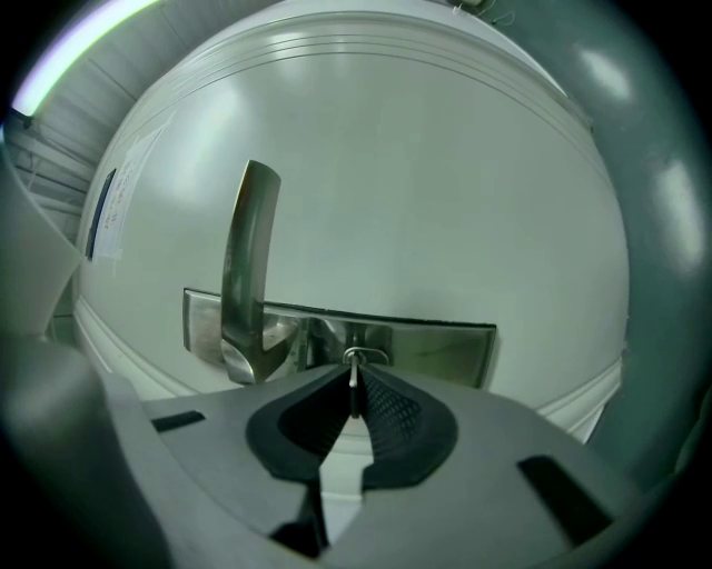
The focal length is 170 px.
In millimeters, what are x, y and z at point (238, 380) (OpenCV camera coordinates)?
(-69, 58, 78)

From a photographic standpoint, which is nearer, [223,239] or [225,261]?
[225,261]

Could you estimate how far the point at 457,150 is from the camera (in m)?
0.143

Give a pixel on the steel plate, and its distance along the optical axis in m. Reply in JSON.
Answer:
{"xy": [445, 348], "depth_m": 0.129}

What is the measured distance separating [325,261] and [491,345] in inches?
6.96

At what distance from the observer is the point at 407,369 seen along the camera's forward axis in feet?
0.420

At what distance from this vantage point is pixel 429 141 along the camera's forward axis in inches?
5.65

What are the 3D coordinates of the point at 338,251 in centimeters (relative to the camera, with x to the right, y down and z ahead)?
(-1.5, -2.6, 14.0)

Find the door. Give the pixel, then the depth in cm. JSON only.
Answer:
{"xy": [423, 168], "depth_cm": 14.2}

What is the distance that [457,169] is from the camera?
142 mm

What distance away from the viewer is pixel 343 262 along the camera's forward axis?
13.9cm

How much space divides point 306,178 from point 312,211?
0.123 feet

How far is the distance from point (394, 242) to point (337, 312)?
0.076 m

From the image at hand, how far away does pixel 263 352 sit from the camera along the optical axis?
0.354 feet

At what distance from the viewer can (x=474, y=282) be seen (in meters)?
0.138

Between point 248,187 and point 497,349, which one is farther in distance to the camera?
point 497,349

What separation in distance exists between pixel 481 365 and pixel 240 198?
0.748 feet

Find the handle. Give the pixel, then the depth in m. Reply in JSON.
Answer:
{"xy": [250, 257], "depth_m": 0.081}

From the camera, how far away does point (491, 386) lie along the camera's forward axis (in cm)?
13.5

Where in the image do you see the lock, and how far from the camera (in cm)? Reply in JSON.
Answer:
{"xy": [364, 353], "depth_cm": 13.7}

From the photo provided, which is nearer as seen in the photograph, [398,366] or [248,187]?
[248,187]
